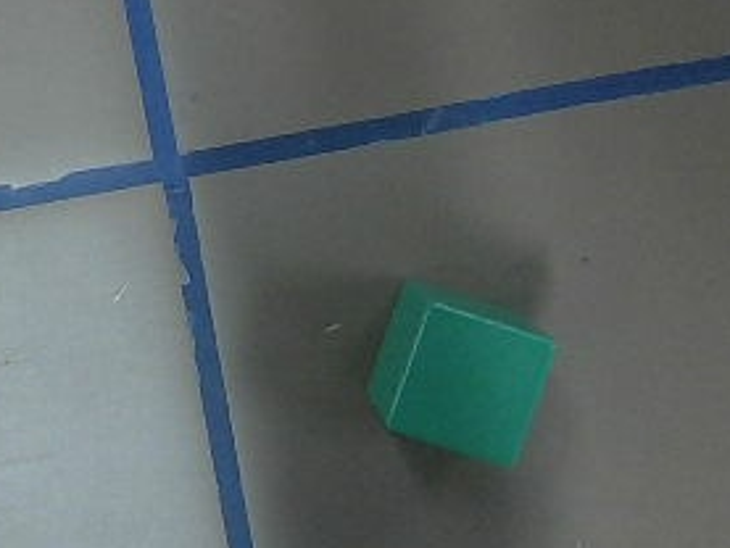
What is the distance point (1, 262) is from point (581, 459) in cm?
24.5

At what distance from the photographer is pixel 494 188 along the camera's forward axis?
0.489 meters

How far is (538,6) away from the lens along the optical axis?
0.479m

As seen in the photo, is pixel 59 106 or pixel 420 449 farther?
pixel 420 449

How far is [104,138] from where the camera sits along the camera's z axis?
46.3cm

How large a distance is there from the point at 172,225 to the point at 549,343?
147 millimetres

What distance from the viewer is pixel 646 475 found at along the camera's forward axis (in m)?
0.519

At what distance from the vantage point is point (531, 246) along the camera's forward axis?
1.625 feet

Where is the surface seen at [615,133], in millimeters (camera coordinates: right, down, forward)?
(97, -56, 492)

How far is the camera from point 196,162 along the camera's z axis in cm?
47.0

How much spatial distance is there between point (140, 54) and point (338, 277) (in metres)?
0.117

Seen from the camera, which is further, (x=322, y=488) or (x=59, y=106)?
(x=322, y=488)

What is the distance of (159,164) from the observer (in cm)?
46.8

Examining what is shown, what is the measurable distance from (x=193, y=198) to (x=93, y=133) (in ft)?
0.154

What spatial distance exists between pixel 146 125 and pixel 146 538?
16.7 centimetres

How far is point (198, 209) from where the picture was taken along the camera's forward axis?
47.3 cm

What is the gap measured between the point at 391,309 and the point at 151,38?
14.2 cm

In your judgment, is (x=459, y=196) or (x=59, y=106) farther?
(x=459, y=196)

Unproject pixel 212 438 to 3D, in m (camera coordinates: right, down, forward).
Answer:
(-0.061, 0.066, 0.491)

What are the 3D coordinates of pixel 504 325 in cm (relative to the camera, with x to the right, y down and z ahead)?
(4.9, 1.8, 44.8)

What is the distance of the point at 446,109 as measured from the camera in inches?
18.92
